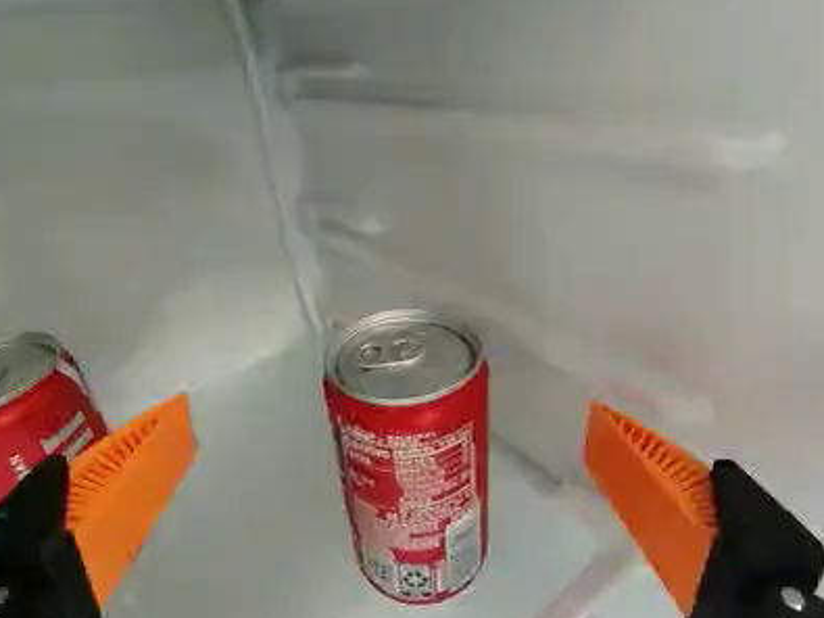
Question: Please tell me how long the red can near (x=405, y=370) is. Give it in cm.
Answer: 11.0 cm

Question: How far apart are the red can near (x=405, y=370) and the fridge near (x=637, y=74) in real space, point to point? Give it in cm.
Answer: 11.2 cm

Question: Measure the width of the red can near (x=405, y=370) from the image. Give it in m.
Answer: 0.050 m

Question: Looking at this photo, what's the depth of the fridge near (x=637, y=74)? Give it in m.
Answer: 0.144 m

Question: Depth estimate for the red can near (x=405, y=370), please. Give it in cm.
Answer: 16.0 cm

